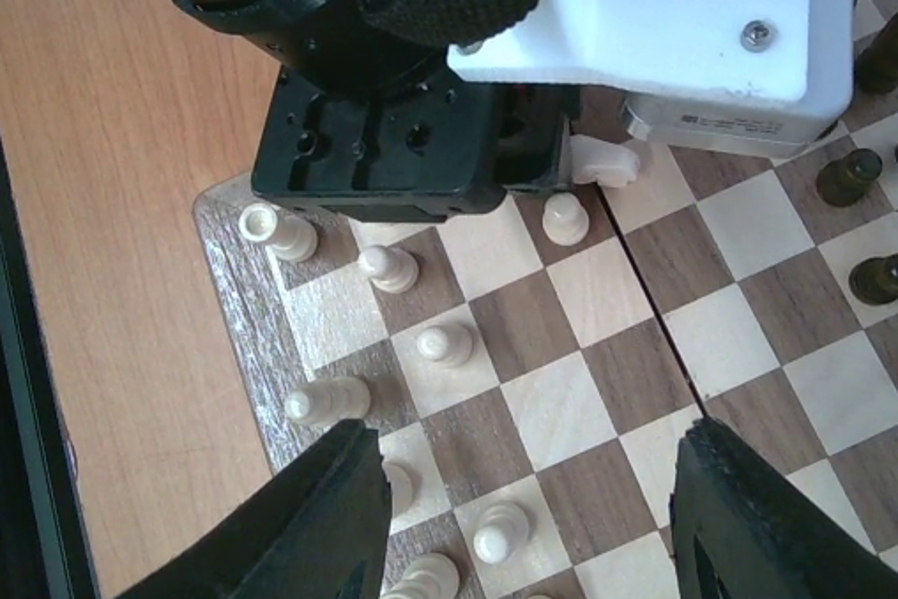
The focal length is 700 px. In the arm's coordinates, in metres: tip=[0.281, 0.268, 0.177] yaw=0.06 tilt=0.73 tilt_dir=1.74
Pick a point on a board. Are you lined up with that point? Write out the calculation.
Board: pixel (702, 299)
Spot straight below the gripper: (568, 428)
Gap right in the image: about 0.045 m
Gap up in the image: about 0.042 m
Image right, in the arm's axes = (cos(yaw), sin(yaw)) = (cos(0.06), sin(0.06)) = (0.998, 0.060)
Image up, in the arm's axes = (-sin(yaw), cos(yaw)) = (-0.060, 0.998)
Move = gap right * image right + gap up * image up = 0.045 * (0.998, 0.060) + 0.042 * (-0.060, 0.998) = (0.042, 0.045) m
New position = tip + move = (0.281, 0.268) + (0.042, 0.045) = (0.323, 0.313) m
Length of the move = sqrt(0.042^2 + 0.045^2) = 0.062 m
Lined up (within 0.02 m)? 0.062 >= 0.02, so no
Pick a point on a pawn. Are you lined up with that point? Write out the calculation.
Pawn: pixel (882, 278)
Spot straight below the gripper: (568, 428)
Gap right in the image: about 0.096 m
Gap up in the image: about 0.045 m
Image right, in the arm's axes = (cos(yaw), sin(yaw)) = (cos(0.06), sin(0.06)) = (0.998, 0.060)
Image up, in the arm's axes = (-sin(yaw), cos(yaw)) = (-0.060, 0.998)
Move = gap right * image right + gap up * image up = 0.096 * (0.998, 0.060) + 0.045 * (-0.060, 0.998) = (0.093, 0.051) m
New position = tip + move = (0.281, 0.268) + (0.093, 0.051) = (0.374, 0.319) m
Length of the move = sqrt(0.093^2 + 0.051^2) = 0.106 m
Lined up (within 0.02 m)? 0.106 >= 0.02, so no
